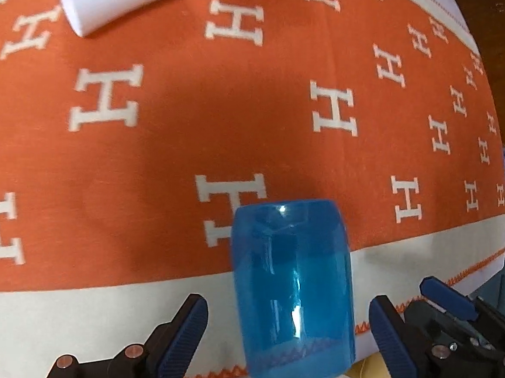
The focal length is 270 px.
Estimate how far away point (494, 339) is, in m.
0.16
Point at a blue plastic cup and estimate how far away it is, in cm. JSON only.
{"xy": [290, 248], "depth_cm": 14.0}
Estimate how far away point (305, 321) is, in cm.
14.1
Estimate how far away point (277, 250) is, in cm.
13.9
